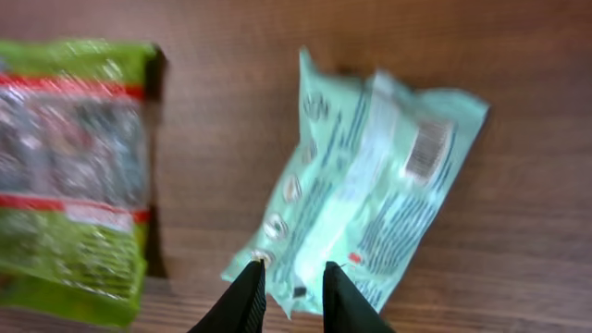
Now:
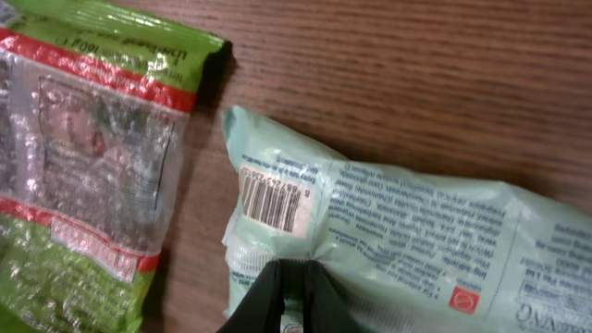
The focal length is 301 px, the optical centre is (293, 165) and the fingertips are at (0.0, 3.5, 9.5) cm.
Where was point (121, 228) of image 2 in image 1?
[116, 194]
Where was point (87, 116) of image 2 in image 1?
[74, 120]
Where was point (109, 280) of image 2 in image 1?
[116, 237]
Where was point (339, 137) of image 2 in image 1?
[252, 89]
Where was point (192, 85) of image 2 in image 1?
[140, 80]
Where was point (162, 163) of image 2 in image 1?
[133, 139]
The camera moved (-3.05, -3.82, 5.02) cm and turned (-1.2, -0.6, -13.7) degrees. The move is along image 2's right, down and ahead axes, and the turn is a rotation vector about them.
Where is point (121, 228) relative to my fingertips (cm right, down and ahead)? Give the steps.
In image 1: (116, 194)
Lens distortion: small
Without the rotation = (116, 194) rotated by (1.2, 0.6, 13.7) degrees = (119, 145)
Parallax in y = 145 - 228 = -83 px
Pixels from centre = 145 - 165 = -20 px
Depth = (focal length * move down - pixels from centre * move ahead) / parallax = (301 * (-3.82) - (-20) * 5.02) / (-83) = (-1149.82 - (-100.4)) / (-83) = -1049.42 / (-83) = 12.6 cm
Right of the camera = (x - centre x) * depth / focal length = (121 - 293) * 12.6 / 301 = -7.2 cm
Down from the camera = (y - centre y) * depth / focal length = (228 - 165) * 12.6 / 301 = 2.6 cm
Offset = (right, down, depth) - fingertips = (-7.2, 2.6, 12.6) - (0.0, 3.5, 9.5) = (-7.2, -0.9, 3.1) cm
Between the fingers? no
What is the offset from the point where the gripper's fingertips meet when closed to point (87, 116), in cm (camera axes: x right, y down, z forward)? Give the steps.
In image 1: (74, 120)
Lens distortion: small
Without the rotation = (74, 120) rotated by (1.2, 0.6, 13.7) degrees = (95, 64)
Parallax in y = 64 - 116 = -52 px
Pixels from centre = 64 - 165 = -101 px
Depth = (focal length * move down - pixels from centre * move ahead) / parallax = (301 * (-3.82) - (-101) * 5.02) / (-52) = (-1149.82 - (-507.02)) / (-52) = -642.8 / (-52) = 12.4 cm
Right of the camera = (x - centre x) * depth / focal length = (87 - 293) * 12.4 / 301 = -8.5 cm
Down from the camera = (y - centre y) * depth / focal length = (116 - 165) * 12.4 / 301 = -2.0 cm
Offset = (right, down, depth) - fingertips = (-8.5, -2.0, 12.4) - (0.0, 3.5, 9.5) = (-8.5, -5.5, 2.9) cm
Between the fingers? no
